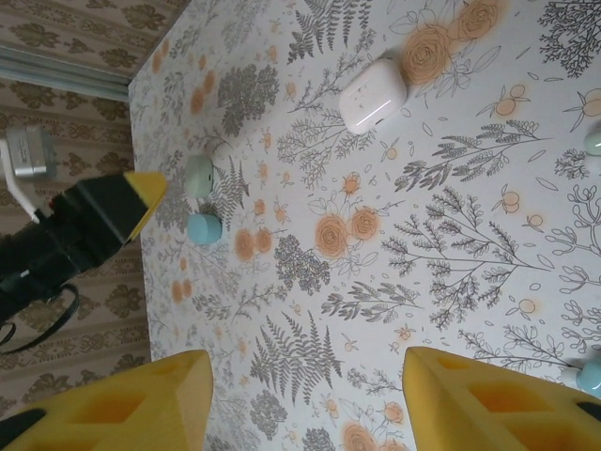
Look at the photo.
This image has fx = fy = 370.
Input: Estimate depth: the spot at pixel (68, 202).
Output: 11.4in
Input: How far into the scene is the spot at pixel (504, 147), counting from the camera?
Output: 9.4in
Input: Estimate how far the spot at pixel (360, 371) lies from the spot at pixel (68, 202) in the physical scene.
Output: 11.2in
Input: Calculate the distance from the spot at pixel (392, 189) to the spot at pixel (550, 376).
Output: 6.5in
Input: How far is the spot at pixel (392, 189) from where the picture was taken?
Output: 11.9in
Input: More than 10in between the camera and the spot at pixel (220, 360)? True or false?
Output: true
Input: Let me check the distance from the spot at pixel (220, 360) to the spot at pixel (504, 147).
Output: 17.3in
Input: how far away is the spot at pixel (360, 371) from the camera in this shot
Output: 13.0in
